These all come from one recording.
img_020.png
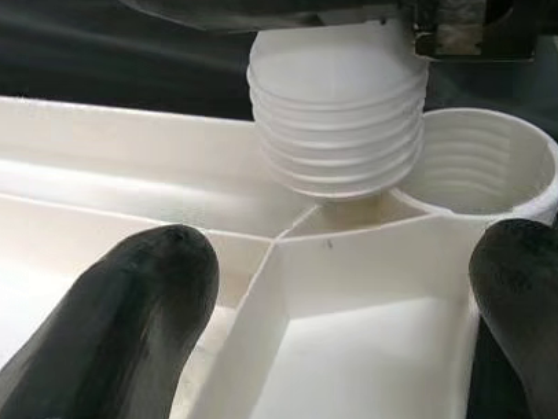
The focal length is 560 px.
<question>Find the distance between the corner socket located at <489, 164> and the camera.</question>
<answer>about 183 mm</answer>
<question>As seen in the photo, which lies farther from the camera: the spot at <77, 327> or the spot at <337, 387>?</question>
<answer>the spot at <337, 387></answer>
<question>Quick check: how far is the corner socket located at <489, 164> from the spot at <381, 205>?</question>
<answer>about 51 mm</answer>
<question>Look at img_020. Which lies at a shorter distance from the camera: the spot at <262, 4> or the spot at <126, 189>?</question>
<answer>the spot at <262, 4></answer>
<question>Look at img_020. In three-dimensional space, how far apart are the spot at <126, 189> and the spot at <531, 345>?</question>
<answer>about 178 mm</answer>
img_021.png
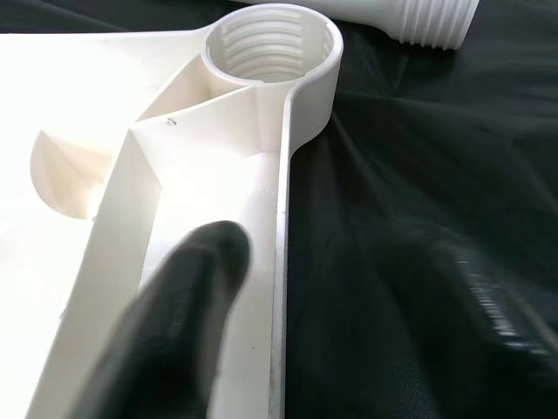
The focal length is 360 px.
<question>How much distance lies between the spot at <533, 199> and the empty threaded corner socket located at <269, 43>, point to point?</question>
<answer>about 141 mm</answer>
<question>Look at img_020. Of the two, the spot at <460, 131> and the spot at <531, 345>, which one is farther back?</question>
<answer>the spot at <460, 131></answer>
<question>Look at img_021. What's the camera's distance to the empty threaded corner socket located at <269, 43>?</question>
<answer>about 176 mm</answer>
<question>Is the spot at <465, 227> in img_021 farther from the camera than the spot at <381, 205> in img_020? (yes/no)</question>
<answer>no</answer>
